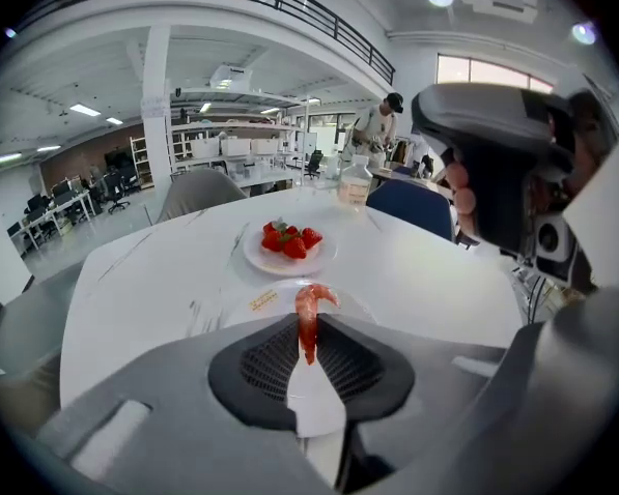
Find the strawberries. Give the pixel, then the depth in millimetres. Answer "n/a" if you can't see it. (288,239), 240 millimeters
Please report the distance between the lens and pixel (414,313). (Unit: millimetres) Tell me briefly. 178 millimeters from the camera.
